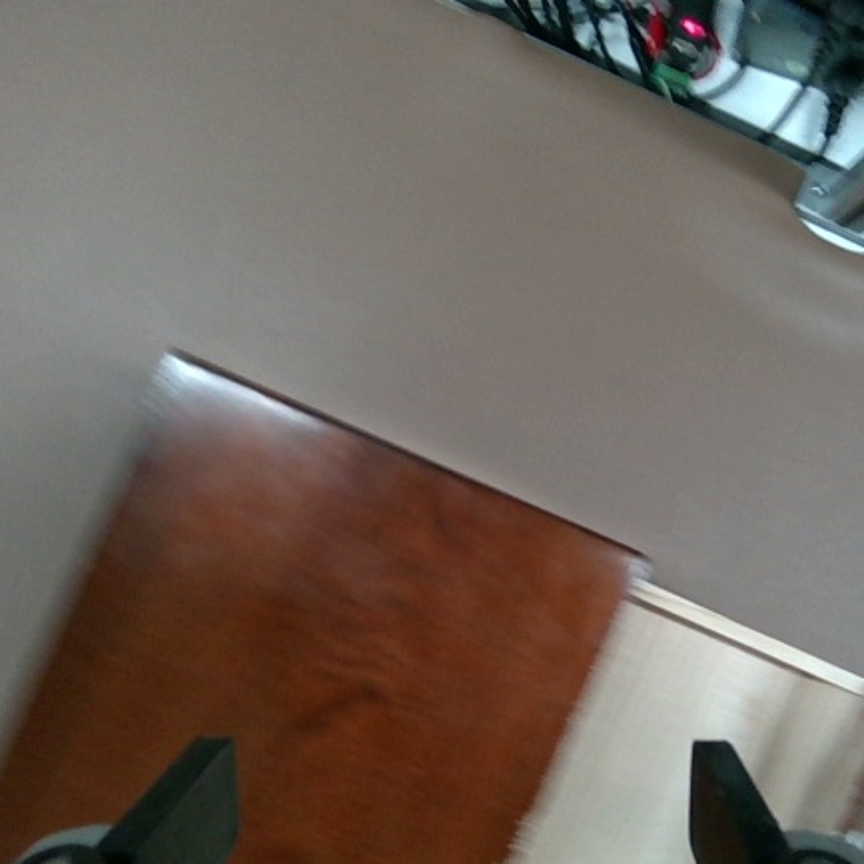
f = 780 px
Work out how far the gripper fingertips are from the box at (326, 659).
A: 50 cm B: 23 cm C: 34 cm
B

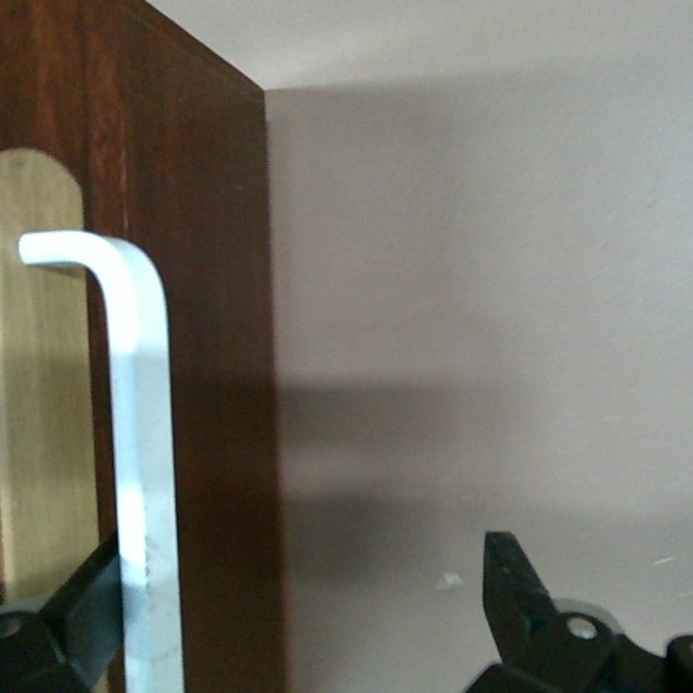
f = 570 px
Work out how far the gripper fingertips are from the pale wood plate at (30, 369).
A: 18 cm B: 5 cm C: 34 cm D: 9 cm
D

